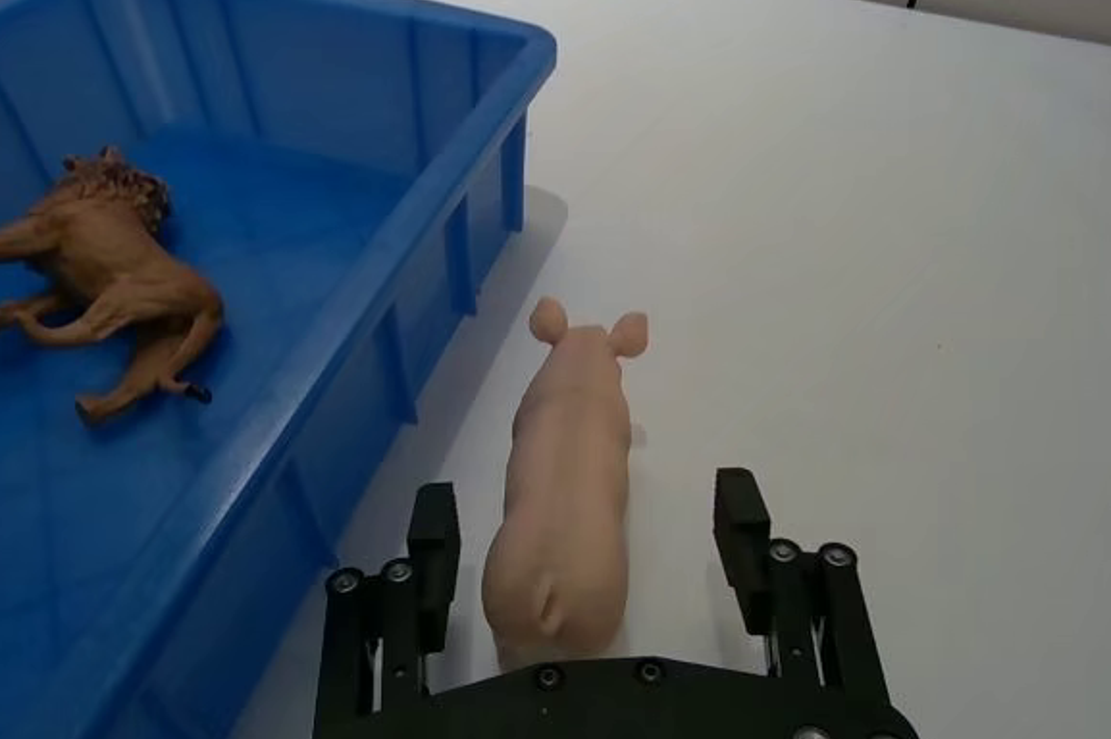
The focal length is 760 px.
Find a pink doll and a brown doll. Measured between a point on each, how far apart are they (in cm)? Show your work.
Pink doll: at (565, 501), depth ≈ 15.6 cm
Brown doll: at (97, 280), depth ≈ 22.9 cm
Gap in the image plane ≈ 15.1 cm
Depth gap = 22.9 - 15.6 = 7.3 cm
Distance = √(gap in the image plane² + depth gap²) = √(15.1² + 7.3²) = 16.8 cm
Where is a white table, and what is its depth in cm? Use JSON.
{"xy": [878, 229], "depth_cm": 31.0}
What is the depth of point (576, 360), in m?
0.186
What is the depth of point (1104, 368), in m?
0.264
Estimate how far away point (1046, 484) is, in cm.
22.9
